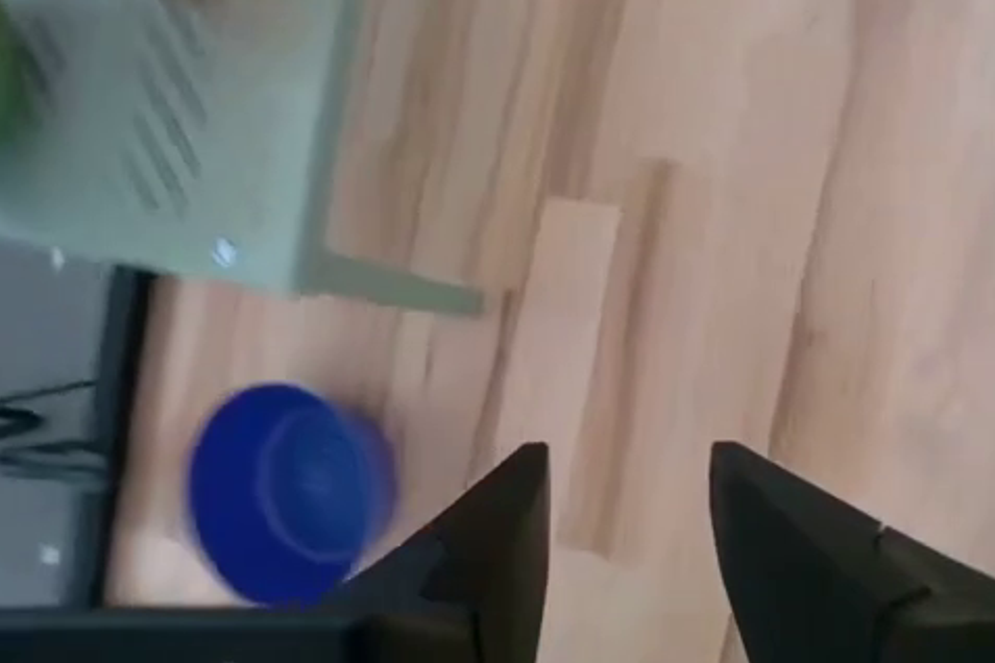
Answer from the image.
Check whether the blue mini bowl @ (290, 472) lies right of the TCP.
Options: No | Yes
No

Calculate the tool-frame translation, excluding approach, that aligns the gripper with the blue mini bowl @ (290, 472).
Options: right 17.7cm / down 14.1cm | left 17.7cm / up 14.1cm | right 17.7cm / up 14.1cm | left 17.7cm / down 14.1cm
left 17.7cm / down 14.1cm

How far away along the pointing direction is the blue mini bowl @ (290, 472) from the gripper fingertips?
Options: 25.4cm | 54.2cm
25.4cm

